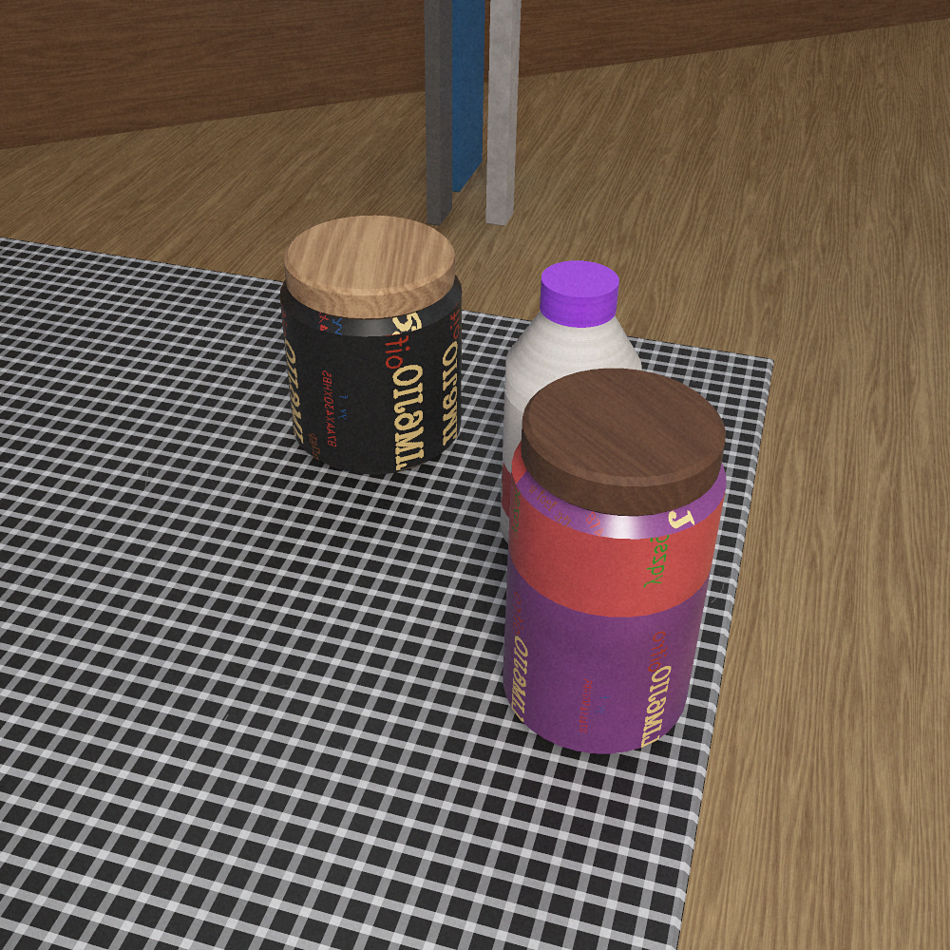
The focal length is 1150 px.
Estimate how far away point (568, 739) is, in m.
0.410
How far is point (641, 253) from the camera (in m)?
2.518
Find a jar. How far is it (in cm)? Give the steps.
Location: (372, 343)
Endpoints: (370, 216), (370, 473)
Apparent size = 473 - 216 = 257 px
Physical size ~ 12.0 cm
Distance = focal length * physical size / apparent size = 1150 * 12.0 / 257 = 53.7 cm
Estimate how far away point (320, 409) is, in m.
0.526
